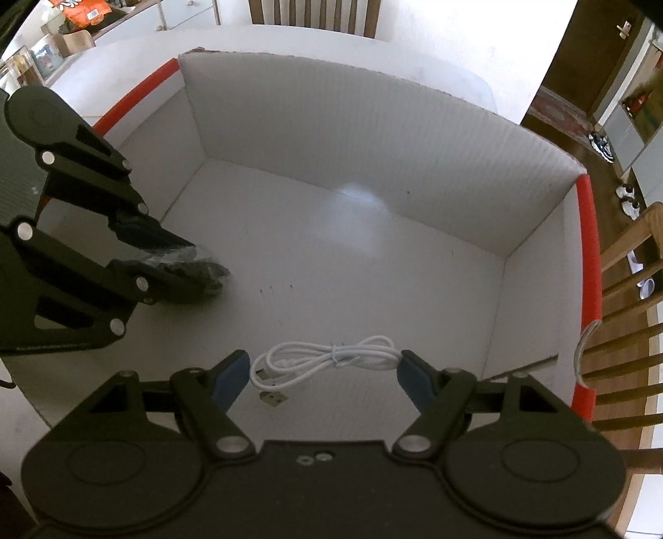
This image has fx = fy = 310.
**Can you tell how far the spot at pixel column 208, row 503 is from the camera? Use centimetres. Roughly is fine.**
4

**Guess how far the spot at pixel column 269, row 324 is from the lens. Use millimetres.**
197

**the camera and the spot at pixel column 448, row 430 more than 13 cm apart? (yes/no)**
no

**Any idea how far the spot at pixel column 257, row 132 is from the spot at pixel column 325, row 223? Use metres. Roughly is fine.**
0.09

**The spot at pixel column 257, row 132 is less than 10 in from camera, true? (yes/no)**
yes

